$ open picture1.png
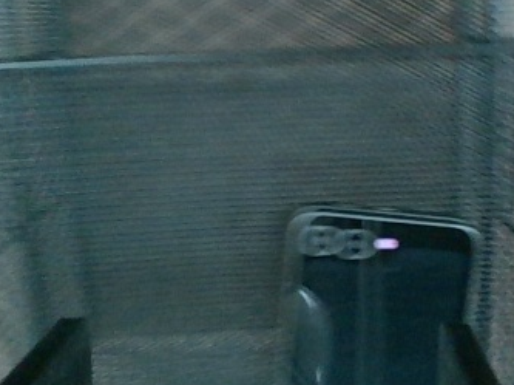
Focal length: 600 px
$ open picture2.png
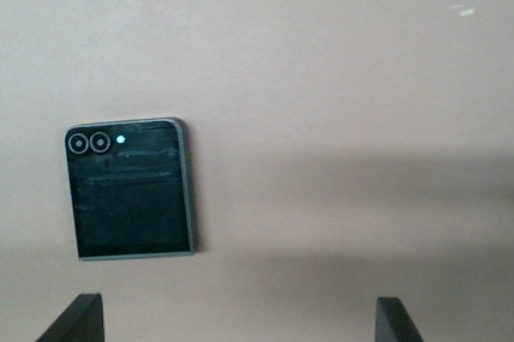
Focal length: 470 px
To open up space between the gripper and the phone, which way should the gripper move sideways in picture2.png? right
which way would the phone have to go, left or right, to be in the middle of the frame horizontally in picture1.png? left
